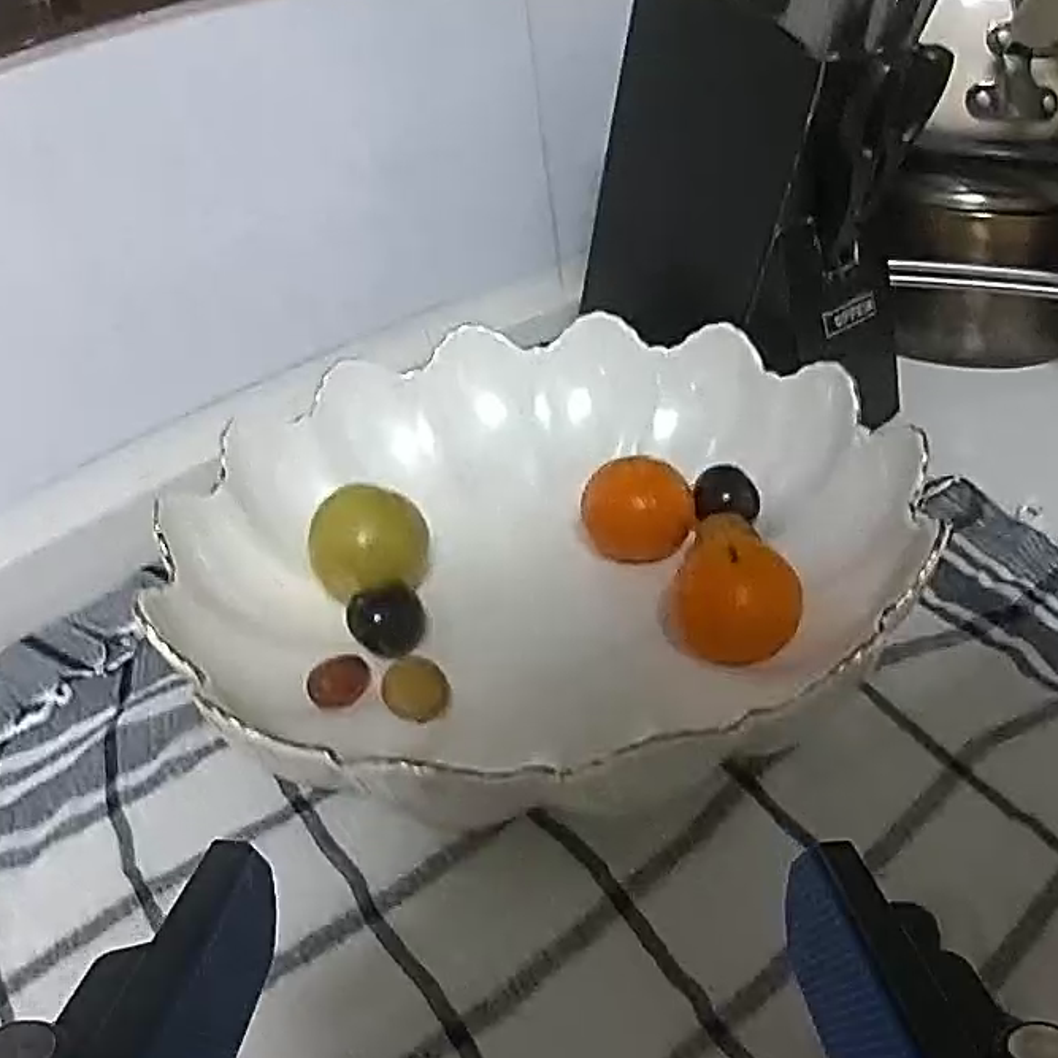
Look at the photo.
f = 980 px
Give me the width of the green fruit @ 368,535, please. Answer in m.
Around 0.046 meters, I'd say.
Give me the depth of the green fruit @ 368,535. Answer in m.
It's about 0.369 meters away.
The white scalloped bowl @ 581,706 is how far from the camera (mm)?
Depth: 338 millimeters.
